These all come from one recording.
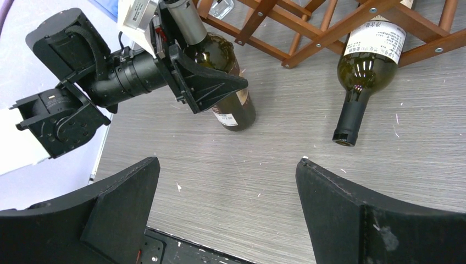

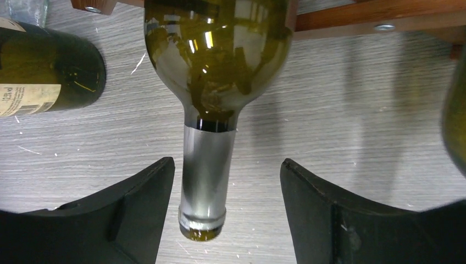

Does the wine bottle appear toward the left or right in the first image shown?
right
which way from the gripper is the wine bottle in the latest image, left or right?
left
